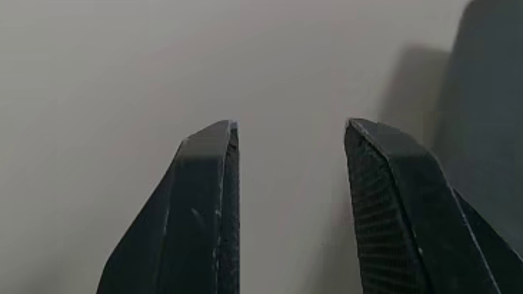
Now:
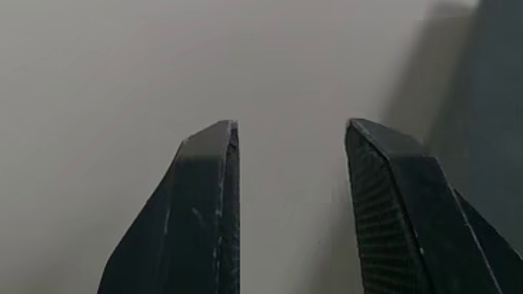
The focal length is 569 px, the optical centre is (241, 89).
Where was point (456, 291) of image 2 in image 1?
on the gripper
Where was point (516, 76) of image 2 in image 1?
[499, 136]
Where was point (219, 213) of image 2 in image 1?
on the gripper
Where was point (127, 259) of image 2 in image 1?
on the gripper
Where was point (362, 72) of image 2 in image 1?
[334, 125]
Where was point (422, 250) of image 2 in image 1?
on the gripper
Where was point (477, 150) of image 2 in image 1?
hidden
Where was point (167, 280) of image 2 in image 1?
on the gripper
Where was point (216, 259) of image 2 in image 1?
on the gripper
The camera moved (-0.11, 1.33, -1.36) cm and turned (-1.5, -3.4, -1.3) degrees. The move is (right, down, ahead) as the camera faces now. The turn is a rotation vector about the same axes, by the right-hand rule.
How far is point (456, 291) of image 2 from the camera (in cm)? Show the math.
Match in image 1: it moves with the camera, so can't triangulate
Depth ≈ 6.0 cm
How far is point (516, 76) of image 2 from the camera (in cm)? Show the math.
Match in image 1: (499, 136)
Lens distortion: small
Corrected for the turn = (499, 136) rotated by (1.5, 3.4, 1.3) degrees = (539, 129)
Parallax in y = 129 − 76 = 53 px
Pixels from centre = 129 − 89 = 40 px
Depth = (focal length × move down − pixels from centre × move ahead) ÷ parallax = (569 × 1.33 − 40 × (-1.36)) ÷ 53 = (756.77 − (-54.4)) ÷ 53 = 811.17 ÷ 53 = 15.3 cm
